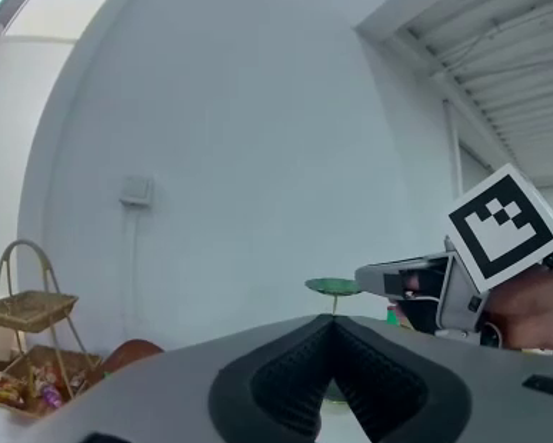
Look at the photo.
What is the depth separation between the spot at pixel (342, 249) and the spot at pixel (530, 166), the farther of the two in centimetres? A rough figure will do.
Roughly 132 cm
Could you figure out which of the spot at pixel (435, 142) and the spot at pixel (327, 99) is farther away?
The spot at pixel (435, 142)
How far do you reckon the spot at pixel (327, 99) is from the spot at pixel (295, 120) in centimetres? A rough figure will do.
Roughly 23 cm
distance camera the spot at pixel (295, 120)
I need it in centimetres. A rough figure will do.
Roughly 81 cm
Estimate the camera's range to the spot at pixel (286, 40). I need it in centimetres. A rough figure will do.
Roughly 80 cm
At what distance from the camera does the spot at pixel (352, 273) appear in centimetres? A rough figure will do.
Roughly 89 cm
